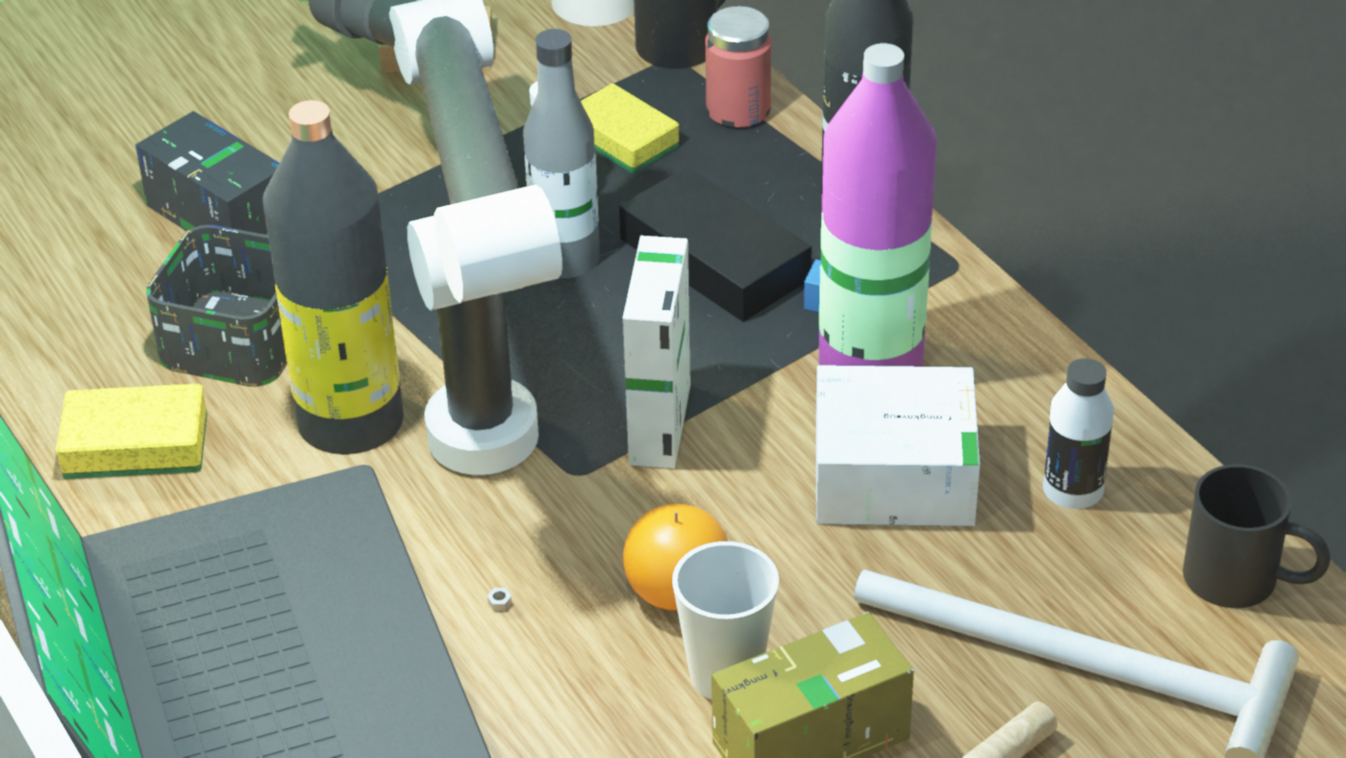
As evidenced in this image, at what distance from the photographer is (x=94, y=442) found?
212.0 centimetres

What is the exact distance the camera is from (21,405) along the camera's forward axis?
220.5 cm

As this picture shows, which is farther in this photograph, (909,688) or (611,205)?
(611,205)

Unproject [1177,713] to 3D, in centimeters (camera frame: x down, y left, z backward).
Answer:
(24.4, -36.8, -193.3)

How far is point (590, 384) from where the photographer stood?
2211mm

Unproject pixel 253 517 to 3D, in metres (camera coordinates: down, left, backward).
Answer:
(0.109, 0.331, -2.085)

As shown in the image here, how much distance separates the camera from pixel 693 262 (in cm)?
227.9

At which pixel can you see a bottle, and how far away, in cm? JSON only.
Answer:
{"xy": [1079, 437], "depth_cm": 204.1}

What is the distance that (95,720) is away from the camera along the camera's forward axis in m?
1.793

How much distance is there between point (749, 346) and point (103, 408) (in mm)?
538

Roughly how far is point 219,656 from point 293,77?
29.93 inches

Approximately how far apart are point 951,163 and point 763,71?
45.24 inches

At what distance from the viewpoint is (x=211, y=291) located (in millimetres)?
2304

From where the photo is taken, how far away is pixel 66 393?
2165mm

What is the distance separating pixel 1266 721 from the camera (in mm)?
1894

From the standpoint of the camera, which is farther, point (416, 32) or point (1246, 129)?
point (1246, 129)

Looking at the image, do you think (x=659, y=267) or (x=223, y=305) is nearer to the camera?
(x=659, y=267)

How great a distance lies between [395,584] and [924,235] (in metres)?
0.500
